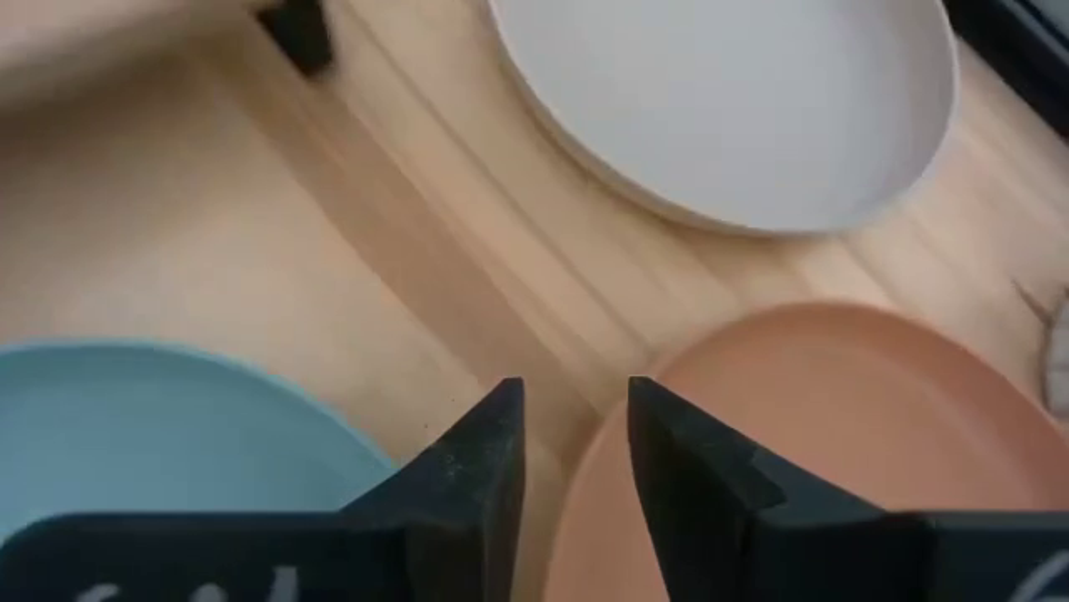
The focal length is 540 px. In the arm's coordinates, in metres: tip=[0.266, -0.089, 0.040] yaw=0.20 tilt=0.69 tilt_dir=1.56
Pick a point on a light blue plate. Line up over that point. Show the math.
Light blue plate: pixel (151, 435)
Where the gripper would land: (533, 424)
Error right in the image ≈ -0.102 m
Error up in the image ≈ -0.007 m
Image right, in the arm's axes = (cos(yaw), sin(yaw)) = (cos(0.20), sin(0.20)) = (0.980, 0.199)
Image up, in the arm's axes = (-sin(yaw), cos(yaw)) = (-0.199, 0.980)
Move = error right * image right + error up * image up = -0.102 * (0.980, 0.199) + (-0.007) * (-0.199, 0.980) = (-0.099, -0.027) m
Goal = tip + move = (0.266, -0.089) + (-0.099, -0.027) = (0.167, -0.116) m
Distance to move = sqrt((-0.099)^2 + (-0.027)^2) = 0.103 m
Already lined up (within 0.02 m)? 0.103 >= 0.02, so no
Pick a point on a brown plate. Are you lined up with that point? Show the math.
Brown plate: pixel (819, 435)
Where the gripper would land: (533, 424)
Error right in the image ≈ 0.102 m
Error up in the image ≈ -0.001 m
Image right, in the arm's axes = (cos(yaw), sin(yaw)) = (cos(0.20), sin(0.20)) = (0.980, 0.199)
Image up, in the arm's axes = (-sin(yaw), cos(yaw)) = (-0.199, 0.980)
Move = error right * image right + error up * image up = 0.102 * (0.980, 0.199) + (-0.001) * (-0.199, 0.980) = (0.100, 0.019) m
Goal = tip + move = (0.266, -0.089) + (0.100, 0.019) = (0.366, -0.070) m
Distance to move = sqrt(0.100^2 + 0.019^2) = 0.102 m
Lined up (within 0.02 m)? 0.102 >= 0.02, so no
